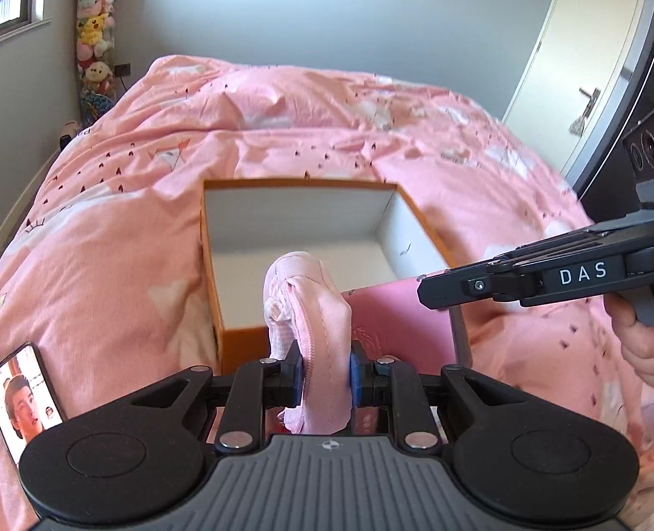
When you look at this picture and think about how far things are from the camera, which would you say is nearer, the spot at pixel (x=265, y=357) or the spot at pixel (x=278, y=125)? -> spot at pixel (x=265, y=357)
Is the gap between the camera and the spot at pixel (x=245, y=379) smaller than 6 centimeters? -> no
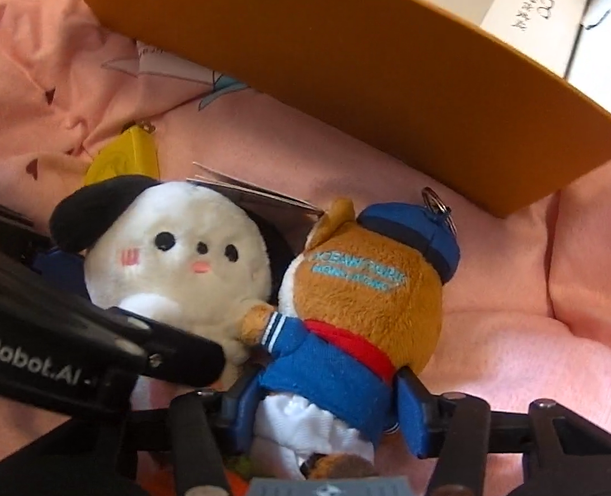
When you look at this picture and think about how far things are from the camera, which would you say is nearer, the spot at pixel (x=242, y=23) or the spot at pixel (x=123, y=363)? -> spot at pixel (x=123, y=363)
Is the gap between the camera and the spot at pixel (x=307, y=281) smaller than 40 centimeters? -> yes
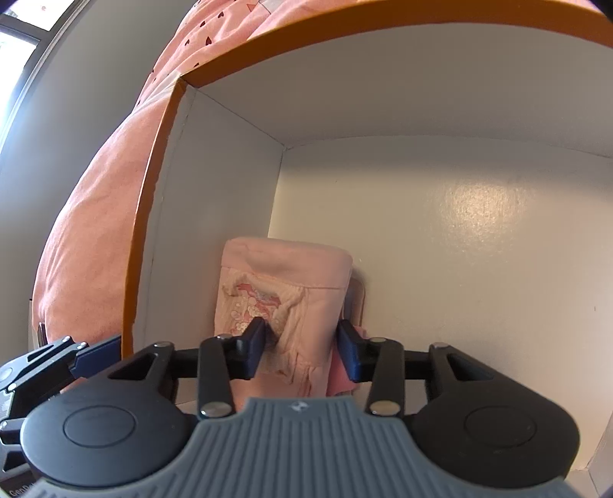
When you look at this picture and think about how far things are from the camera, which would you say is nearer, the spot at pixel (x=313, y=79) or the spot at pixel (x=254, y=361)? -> spot at pixel (x=254, y=361)
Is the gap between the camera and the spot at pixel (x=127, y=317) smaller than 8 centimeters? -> no
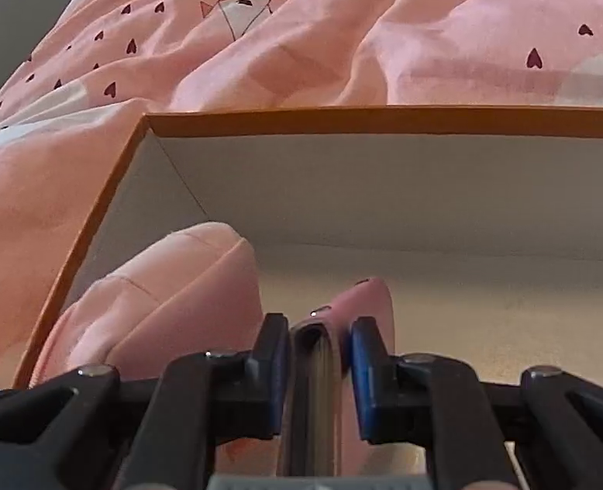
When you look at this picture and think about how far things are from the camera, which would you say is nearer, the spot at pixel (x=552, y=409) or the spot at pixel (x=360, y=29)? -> spot at pixel (x=552, y=409)
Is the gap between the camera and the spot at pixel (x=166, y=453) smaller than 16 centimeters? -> yes
